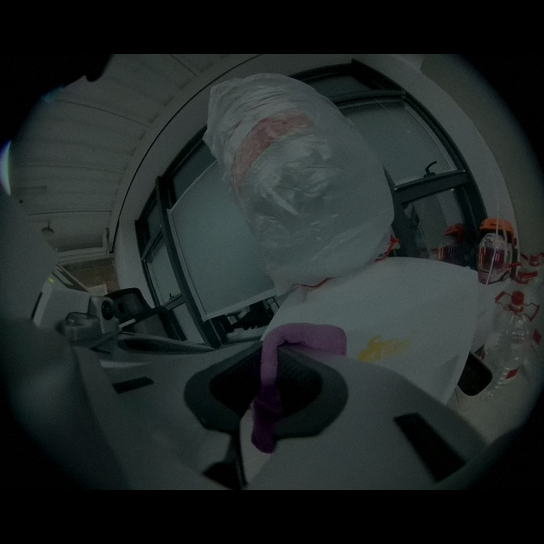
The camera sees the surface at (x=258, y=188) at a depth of 14.8 centimetres.
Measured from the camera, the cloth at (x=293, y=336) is 9.4 centimetres away.
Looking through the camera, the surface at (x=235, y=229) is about 88.6 centimetres away.
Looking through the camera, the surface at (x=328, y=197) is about 11.7 centimetres away.
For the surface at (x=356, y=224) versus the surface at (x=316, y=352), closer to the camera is the surface at (x=316, y=352).
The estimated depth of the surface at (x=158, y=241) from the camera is 120.6 centimetres.
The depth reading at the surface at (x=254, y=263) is 89.0 centimetres.
